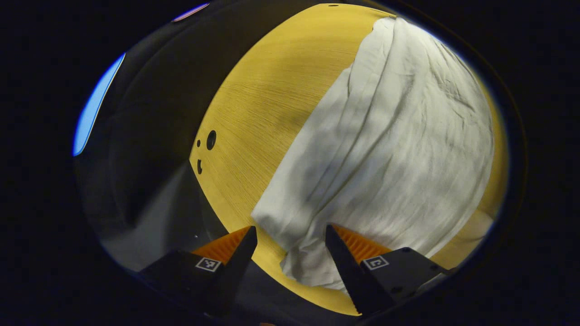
Say the depth of the surface at (394, 134). (Unit: cm) 11
Say the depth of the trousers at (389, 149). (Unit: cm) 11
Say the depth of the desk at (263, 104). (Unit: cm) 23
Say the depth of the surface at (217, 81). (Unit: cm) 31
Say the depth of the surface at (334, 234). (Unit: cm) 12
Say the depth of the surface at (313, 233). (Unit: cm) 15
